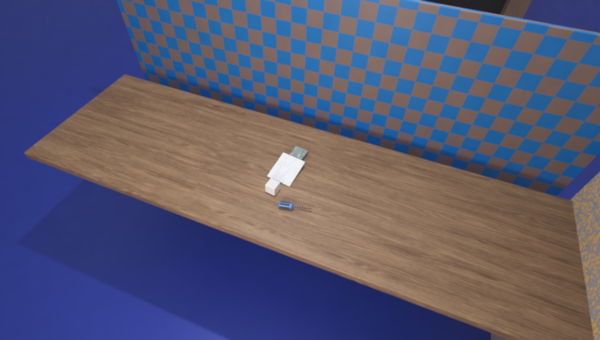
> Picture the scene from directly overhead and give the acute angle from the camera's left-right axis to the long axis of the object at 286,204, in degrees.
9
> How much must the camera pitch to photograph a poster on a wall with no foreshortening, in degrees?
49
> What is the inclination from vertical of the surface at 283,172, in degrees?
81
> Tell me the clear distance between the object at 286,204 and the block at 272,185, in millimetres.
38
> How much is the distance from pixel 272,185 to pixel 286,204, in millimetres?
84
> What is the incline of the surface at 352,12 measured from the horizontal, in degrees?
90
